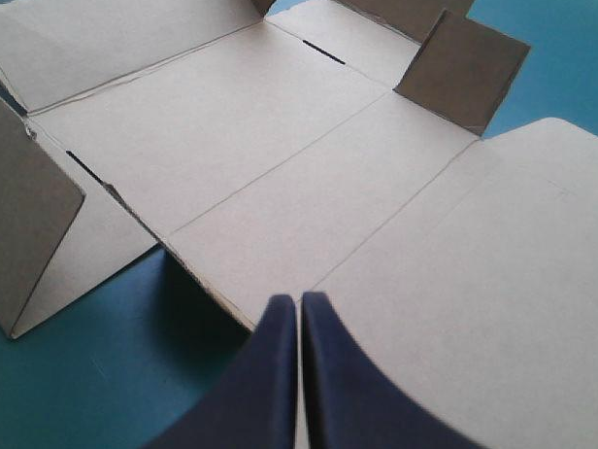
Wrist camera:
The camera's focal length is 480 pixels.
**Question:** How far does the point at x=523, y=444 lie from the point of view of this shot?
Options: 112.4 centimetres | 27.4 centimetres | 55.5 centimetres | 227.6 centimetres
**Answer:** 27.4 centimetres

**Question:** Which one is more distant from the lens: the point at x=252, y=279 or the point at x=422, y=84?
Options: the point at x=252, y=279 | the point at x=422, y=84
**Answer:** the point at x=422, y=84

**Question:** depth from camera for the point at x=138, y=126
Options: 150.8 centimetres | 41.1 centimetres | 78.7 centimetres | 289.0 centimetres
**Answer:** 41.1 centimetres

